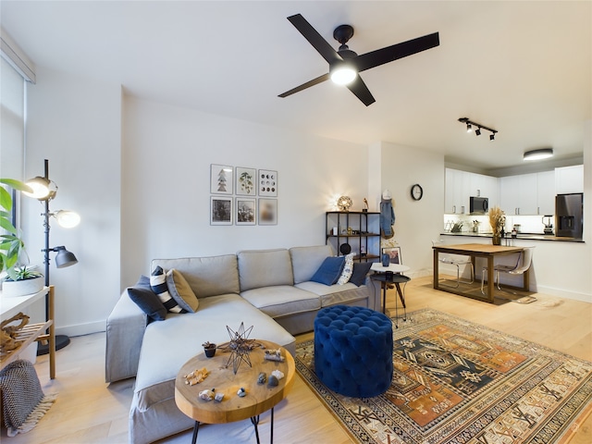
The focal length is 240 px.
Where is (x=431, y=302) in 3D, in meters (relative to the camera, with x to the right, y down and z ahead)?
(2.16, 1.29, 3.87)

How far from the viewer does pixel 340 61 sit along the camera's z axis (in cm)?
181

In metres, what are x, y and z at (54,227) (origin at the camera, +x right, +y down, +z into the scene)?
(-2.60, 0.05, 2.61)

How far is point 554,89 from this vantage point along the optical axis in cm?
287

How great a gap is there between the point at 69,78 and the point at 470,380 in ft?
16.1

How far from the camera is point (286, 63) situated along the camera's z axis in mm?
2393

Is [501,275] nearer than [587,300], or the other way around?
[587,300]

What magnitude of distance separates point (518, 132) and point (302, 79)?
4.22 m

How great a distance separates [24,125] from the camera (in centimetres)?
250

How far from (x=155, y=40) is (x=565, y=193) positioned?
26.3 feet

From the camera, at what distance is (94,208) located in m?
2.76

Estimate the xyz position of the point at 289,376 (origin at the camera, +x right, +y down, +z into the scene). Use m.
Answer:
(-0.03, 0.81, 1.27)

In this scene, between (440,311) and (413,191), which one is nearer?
(440,311)

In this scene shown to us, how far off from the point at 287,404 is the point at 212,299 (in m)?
1.36

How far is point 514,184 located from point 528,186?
32 cm

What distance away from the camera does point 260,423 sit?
159 centimetres

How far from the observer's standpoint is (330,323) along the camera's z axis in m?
2.05

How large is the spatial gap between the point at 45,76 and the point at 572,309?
7.36 metres

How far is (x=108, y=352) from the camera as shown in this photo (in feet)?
6.23

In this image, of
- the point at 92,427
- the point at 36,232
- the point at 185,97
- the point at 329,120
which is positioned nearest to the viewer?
the point at 92,427

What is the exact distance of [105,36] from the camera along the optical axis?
207cm

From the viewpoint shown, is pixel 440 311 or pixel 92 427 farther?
pixel 440 311

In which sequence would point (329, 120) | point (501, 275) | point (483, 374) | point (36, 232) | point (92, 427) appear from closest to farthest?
point (92, 427) < point (483, 374) < point (36, 232) < point (329, 120) < point (501, 275)
